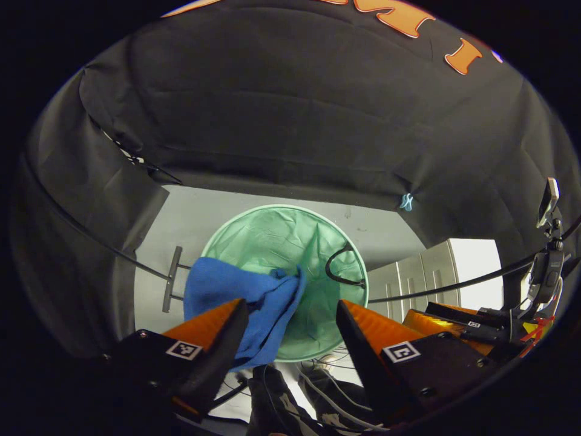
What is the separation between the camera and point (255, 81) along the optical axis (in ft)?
1.352

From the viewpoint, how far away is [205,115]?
19.85 inches

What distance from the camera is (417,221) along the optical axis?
1.103 meters

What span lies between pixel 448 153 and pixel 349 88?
0.561m

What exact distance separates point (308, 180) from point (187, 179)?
57.4cm

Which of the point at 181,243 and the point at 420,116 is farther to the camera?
the point at 181,243

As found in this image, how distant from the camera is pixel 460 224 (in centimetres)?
81.2

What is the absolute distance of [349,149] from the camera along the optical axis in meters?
0.727

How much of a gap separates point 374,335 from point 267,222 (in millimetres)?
396

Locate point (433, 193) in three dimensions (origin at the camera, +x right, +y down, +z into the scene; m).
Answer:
(0.801, -0.161, 0.863)

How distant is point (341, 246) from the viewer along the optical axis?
1.497 feet

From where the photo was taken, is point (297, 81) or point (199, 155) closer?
point (297, 81)

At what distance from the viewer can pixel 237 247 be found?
1.447 ft

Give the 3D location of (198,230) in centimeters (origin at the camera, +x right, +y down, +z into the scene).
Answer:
(-38.6, 5.8, 74.8)

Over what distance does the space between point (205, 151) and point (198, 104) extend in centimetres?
24.0

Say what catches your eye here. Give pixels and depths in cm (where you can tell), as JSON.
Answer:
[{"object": "black handle", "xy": [328, 268], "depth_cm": 46.0}, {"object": "green laundry hamper", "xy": [285, 233], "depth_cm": 52.7}, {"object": "blue cloth", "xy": [254, 307]}]

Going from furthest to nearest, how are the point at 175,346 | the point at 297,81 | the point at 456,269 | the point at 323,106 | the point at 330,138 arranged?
the point at 330,138 > the point at 323,106 > the point at 297,81 > the point at 456,269 > the point at 175,346

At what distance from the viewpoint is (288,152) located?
2.369 ft
